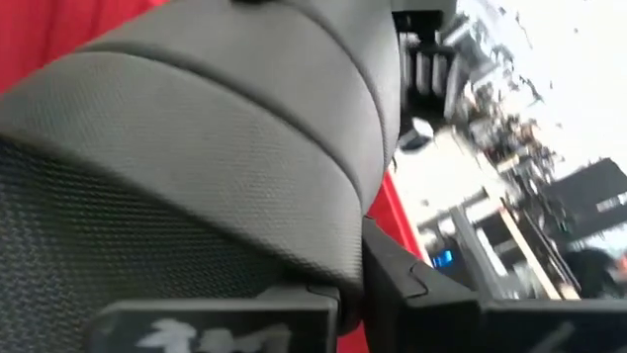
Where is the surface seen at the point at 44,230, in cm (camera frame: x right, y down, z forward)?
(-7.4, 1.5, 8.7)

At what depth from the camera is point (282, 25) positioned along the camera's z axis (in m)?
0.08

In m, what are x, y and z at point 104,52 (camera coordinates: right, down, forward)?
(-0.045, -0.027, 0.069)

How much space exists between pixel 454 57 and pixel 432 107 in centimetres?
2.9

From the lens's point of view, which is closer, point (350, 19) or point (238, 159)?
point (238, 159)

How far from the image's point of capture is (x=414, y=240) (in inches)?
14.76

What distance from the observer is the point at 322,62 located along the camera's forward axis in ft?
0.28

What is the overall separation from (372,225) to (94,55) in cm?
8.2

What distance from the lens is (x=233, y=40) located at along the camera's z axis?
2.96 inches

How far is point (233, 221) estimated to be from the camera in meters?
0.06

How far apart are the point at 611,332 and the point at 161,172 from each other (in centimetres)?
6.9

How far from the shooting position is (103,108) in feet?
0.20

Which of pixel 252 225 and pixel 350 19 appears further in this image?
pixel 350 19

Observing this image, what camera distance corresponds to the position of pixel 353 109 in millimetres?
89

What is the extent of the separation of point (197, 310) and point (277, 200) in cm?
3.5

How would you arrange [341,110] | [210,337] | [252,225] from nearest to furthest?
[210,337]
[252,225]
[341,110]

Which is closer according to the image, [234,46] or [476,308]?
[476,308]

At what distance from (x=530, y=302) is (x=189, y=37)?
7.9 cm

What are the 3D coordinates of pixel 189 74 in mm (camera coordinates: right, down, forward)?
(-27, -22, 69)

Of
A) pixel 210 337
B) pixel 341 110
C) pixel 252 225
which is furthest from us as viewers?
pixel 341 110

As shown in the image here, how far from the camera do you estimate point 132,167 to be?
5.8 centimetres

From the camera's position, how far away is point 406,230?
383 millimetres
